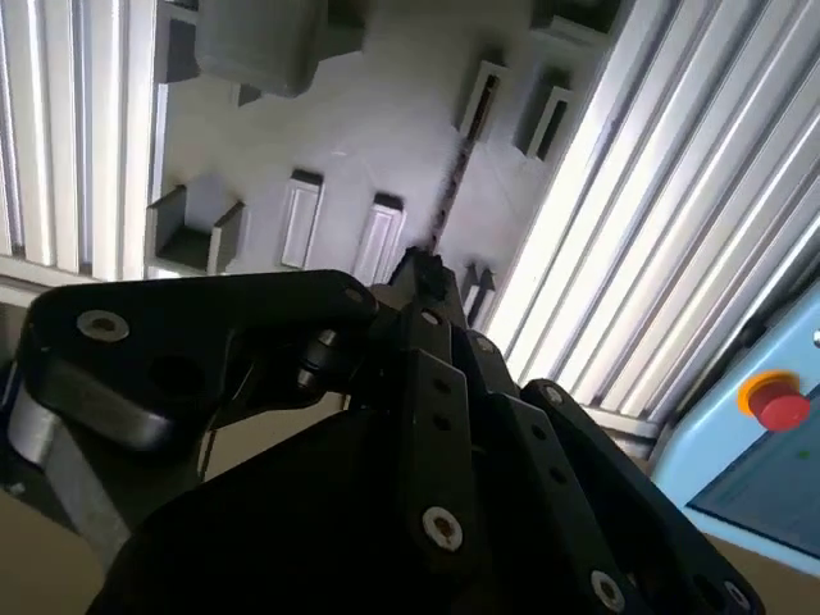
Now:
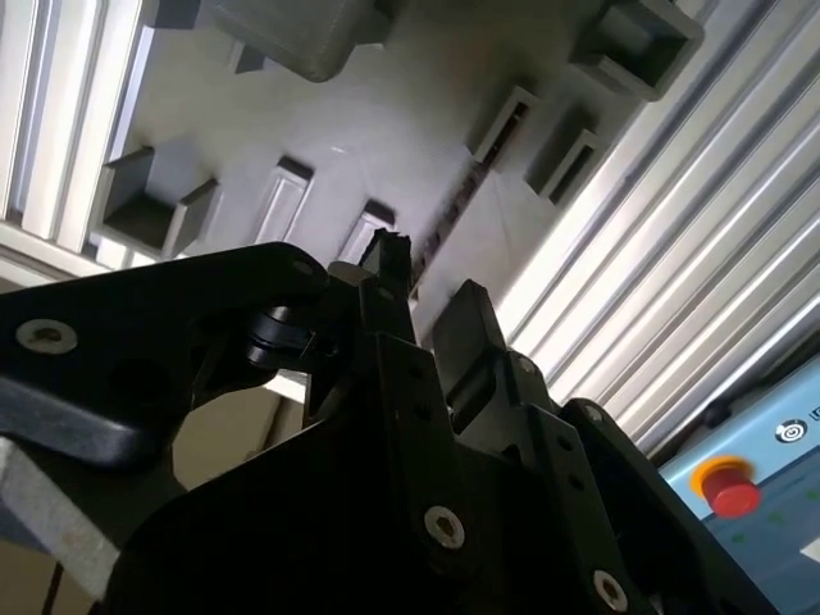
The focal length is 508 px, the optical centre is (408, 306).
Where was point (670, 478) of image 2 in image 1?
[718, 402]
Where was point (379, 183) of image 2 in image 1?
[383, 176]
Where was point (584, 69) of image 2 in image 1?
[545, 32]
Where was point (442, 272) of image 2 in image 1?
[454, 243]
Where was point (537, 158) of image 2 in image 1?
[521, 121]
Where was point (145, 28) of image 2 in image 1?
[160, 86]
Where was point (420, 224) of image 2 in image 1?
[427, 206]
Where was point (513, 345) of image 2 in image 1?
[537, 301]
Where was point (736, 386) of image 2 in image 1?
[766, 303]
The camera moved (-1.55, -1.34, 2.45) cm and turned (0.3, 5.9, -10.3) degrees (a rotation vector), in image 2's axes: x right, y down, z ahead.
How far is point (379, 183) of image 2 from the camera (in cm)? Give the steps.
Same point in image 1: (383, 176)
Lens distortion: small
Without the rotation = (383, 176) rotated by (-0.3, -5.9, 10.3) degrees = (354, 171)
Disparity in x = 354 − 379 = -25 px
Pixels from centre = 354 − 408 = -54 px
Depth = (focal length × move right − pixels from centre × move ahead) ÷ disparity = (508 × (-1.55) − (-54) × 2.45) ÷ (-25) = (-787.4 − (-132.3)) ÷ (-25) = -655.1 ÷ (-25) = 26.2 cm
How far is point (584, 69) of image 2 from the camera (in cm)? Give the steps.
Same point in image 1: (545, 32)
Lens distortion: small
Without the rotation = (545, 32) rotated by (-0.3, -5.9, 10.3) degrees = (535, 66)
Disparity in x = 535 − 584 = -49 px
Pixels from centre = 535 − 408 = 127 px
Depth = (focal length × move right − pixels from centre × move ahead) ÷ disparity = (508 × (-1.55) − 127 × 2.45) ÷ (-49) = (-787.4 − 311.15) ÷ (-49) = -1098.55 ÷ (-49) = 22.4 cm
